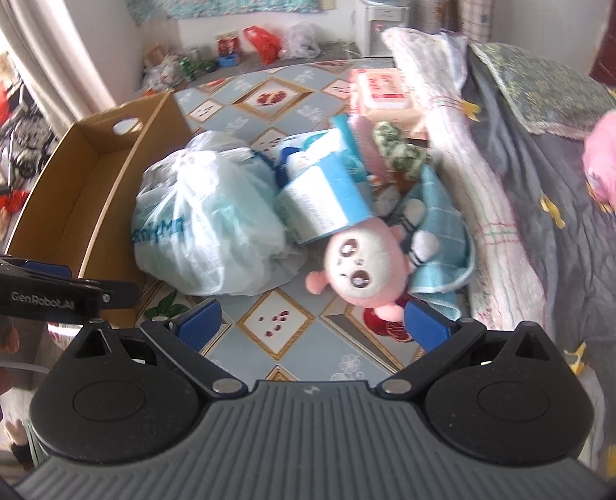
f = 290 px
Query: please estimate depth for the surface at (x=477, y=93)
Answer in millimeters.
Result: 425 millimeters
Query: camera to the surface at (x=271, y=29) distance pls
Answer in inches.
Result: 57.3 inches
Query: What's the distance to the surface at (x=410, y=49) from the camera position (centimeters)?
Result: 46.0 centimeters
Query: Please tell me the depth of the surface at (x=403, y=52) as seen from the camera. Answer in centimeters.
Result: 46.0 centimeters
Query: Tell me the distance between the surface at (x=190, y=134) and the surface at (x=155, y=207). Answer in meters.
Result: 0.239 meters
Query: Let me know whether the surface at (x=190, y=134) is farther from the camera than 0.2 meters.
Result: Yes
